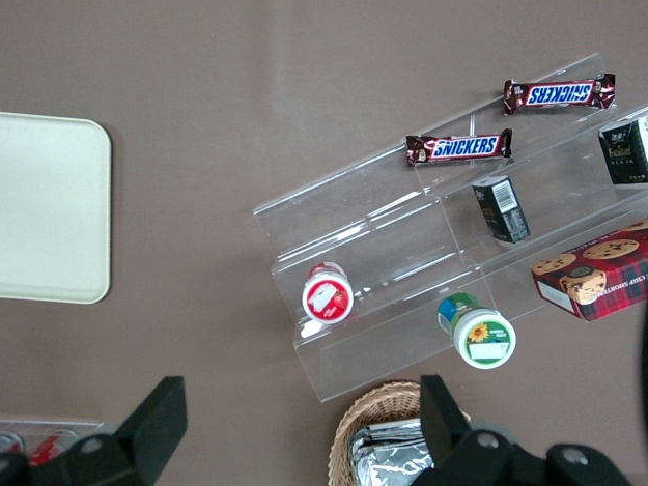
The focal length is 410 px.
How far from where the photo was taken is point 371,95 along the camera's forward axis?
0.560 m

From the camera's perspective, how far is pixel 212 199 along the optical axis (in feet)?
1.911

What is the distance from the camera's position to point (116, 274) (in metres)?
0.600

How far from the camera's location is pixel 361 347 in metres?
0.523

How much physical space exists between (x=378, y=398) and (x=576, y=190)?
40.5 centimetres

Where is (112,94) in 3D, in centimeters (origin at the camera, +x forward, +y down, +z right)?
(56.5, -20.1, -28.6)

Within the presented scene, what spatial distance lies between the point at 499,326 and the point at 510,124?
0.337 m

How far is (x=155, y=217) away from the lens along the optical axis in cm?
58.8

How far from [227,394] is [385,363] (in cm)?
25.9

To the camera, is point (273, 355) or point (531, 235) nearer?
point (531, 235)

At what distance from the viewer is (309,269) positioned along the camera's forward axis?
0.558 meters

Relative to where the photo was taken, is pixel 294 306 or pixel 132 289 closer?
pixel 294 306

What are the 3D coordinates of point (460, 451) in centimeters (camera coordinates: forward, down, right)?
(9.6, 4.9, 3.2)

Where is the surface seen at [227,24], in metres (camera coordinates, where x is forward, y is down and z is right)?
(0.547, -0.290, -0.127)

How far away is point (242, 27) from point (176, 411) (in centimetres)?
54.0

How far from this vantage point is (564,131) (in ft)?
1.811

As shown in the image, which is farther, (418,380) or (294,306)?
(418,380)

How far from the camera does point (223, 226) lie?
1.929 ft

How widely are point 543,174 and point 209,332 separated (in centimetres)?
52.7

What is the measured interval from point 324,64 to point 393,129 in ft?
0.419

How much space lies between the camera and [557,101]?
51.7 centimetres
